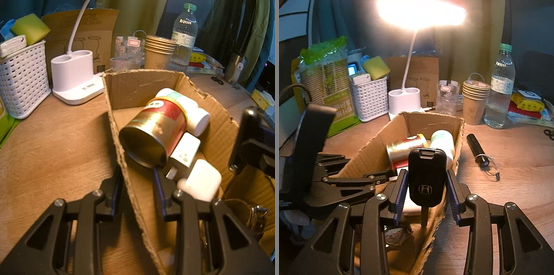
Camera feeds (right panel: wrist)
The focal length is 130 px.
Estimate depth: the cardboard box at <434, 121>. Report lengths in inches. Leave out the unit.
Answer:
10.1
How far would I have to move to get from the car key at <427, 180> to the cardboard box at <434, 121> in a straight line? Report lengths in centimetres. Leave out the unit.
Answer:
16.5
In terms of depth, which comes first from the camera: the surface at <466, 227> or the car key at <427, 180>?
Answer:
car key at <427, 180>
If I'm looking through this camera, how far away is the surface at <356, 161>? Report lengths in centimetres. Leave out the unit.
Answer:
16.8
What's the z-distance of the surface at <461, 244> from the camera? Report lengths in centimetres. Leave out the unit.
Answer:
12.0
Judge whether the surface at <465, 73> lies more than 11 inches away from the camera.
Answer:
Yes
